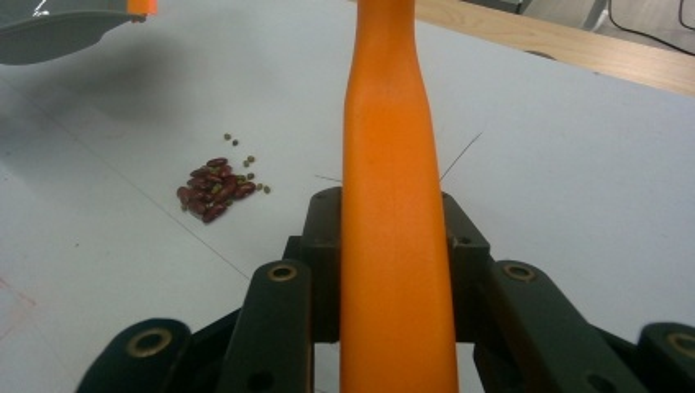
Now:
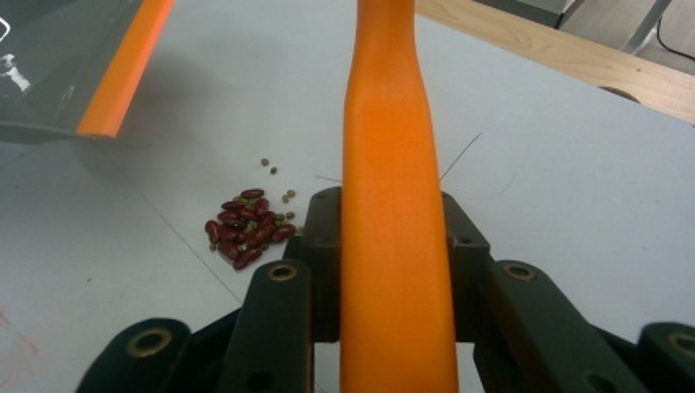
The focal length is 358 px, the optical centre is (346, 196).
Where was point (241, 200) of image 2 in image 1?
[207, 168]
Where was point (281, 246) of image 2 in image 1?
[243, 203]
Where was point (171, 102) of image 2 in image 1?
[141, 96]
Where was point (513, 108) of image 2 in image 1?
[445, 72]
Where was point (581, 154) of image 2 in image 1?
[503, 103]
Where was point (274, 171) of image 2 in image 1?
[236, 142]
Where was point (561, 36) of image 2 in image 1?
[492, 11]
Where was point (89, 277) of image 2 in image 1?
[76, 243]
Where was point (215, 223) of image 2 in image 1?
[185, 188]
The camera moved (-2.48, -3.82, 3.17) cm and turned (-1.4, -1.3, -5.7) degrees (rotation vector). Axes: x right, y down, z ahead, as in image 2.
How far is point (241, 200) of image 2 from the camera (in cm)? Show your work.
Same point in image 1: (207, 168)
Lens distortion: small
Corrected for the turn = (207, 168) rotated by (1.4, 1.3, 5.7) degrees = (220, 146)
Shift in y = 146 - 200 = -54 px
Pixels from centre = 146 - 196 = -50 px
Depth = (focal length × move down - pixels from centre × move ahead) / shift = (358 × (-3.82) - (-50) × 3.17) / (-54) = (-1367.56 - (-158.5)) / (-54) = -1209.06 / (-54) = 22.4 cm
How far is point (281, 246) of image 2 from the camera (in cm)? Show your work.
Same point in image 1: (243, 203)
Lens distortion: small
Corrected for the turn = (243, 203) rotated by (1.4, 1.3, 5.7) degrees = (252, 184)
Shift in y = 184 - 246 = -62 px
Pixels from centre = 184 - 196 = -12 px
Depth = (focal length × move down - pixels from centre × move ahead) / shift = (358 × (-3.82) - (-12) × 3.17) / (-62) = (-1367.56 - (-38.04)) / (-62) = -1329.52 / (-62) = 21.4 cm
